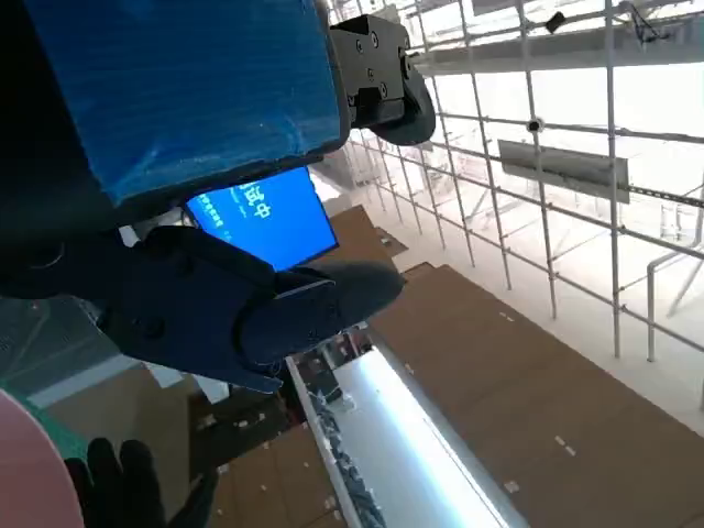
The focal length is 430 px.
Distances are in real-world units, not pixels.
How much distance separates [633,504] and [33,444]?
87.43 inches

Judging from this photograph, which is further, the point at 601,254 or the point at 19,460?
the point at 601,254

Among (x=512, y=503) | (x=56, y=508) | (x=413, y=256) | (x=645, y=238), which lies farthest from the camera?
(x=413, y=256)

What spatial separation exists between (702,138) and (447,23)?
2111 millimetres

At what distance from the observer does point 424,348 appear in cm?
295.5

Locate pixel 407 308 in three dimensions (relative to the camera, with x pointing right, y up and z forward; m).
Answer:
(0.444, -0.325, 3.371)

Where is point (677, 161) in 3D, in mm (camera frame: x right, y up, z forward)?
(1795, 581, 2348)

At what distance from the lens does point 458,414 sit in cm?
242.6

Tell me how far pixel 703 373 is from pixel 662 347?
0.268m

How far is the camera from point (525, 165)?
3.368 metres

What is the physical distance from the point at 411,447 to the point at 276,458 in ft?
2.599

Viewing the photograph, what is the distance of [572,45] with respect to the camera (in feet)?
8.168

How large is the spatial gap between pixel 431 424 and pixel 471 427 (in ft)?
0.999

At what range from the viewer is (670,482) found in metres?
1.817

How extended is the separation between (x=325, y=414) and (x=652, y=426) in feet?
6.042

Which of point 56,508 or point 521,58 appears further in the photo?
point 521,58

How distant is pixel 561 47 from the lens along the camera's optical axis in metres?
2.563

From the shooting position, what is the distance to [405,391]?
113.66 inches

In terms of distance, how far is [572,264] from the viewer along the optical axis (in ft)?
10.988

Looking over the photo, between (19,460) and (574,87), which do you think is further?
(574,87)

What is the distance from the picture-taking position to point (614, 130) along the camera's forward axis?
8.454 feet

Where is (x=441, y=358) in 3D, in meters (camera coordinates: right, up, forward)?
(0.597, -0.598, 2.828)

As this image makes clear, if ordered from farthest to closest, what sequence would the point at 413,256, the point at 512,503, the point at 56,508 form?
1. the point at 413,256
2. the point at 512,503
3. the point at 56,508
